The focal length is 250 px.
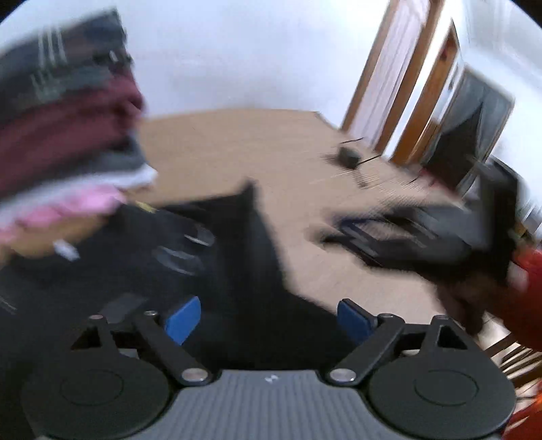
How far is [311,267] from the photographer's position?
13.82 inches

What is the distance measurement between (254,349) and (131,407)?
0.656 feet

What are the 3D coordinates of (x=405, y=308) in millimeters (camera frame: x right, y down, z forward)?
(199, 99, 340)

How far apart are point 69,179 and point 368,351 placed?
1.256ft

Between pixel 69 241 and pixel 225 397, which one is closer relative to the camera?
pixel 225 397

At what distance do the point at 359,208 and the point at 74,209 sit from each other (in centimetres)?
51.4

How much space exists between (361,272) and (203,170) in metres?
0.332

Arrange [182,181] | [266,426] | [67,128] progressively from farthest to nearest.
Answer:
[182,181], [67,128], [266,426]

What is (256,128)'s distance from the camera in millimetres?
680

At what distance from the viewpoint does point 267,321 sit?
0.842 feet

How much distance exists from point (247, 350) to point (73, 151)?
0.325 meters

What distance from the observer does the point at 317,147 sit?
2.280 feet

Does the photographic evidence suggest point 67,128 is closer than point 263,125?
Yes

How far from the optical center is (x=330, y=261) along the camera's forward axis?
37.2cm

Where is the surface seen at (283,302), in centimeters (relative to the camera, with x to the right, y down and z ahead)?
(1.2, 6.6, 27.8)

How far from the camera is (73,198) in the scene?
273 mm

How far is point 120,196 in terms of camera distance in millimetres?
331

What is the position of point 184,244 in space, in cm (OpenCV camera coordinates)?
(-10.8, 0.2, 30.0)

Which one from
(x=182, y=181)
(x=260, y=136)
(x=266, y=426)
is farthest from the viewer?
(x=260, y=136)

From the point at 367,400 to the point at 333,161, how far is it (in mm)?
662

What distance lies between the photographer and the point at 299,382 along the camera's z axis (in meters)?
0.058

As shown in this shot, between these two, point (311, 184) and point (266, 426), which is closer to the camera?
point (266, 426)

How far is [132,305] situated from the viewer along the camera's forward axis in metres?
0.231
